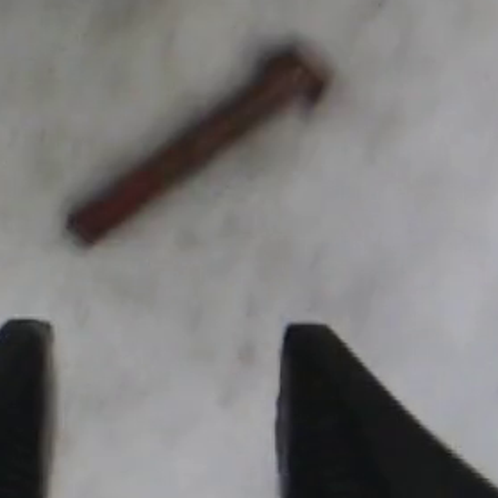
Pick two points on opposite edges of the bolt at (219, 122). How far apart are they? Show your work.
True size ≈ 8.4 cm
Edge pixels: (67, 219), (317, 61)
Size in pixels = sqrt((317 - 67)^2 + (219 - 61)^2) = 296 px
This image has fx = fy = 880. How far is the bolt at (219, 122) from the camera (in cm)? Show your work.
Distance from the camera = focal length * true size / size in pixels = 880 * 8.4 / 296 = 25.0 cm
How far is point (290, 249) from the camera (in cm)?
24.1
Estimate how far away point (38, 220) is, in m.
0.23
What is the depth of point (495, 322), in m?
0.25
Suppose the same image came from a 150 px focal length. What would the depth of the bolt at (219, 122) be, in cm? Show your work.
Distance from the camera = focal length * true size / size in pixels = 150 * 8.4 / 296 = 4.3 cm
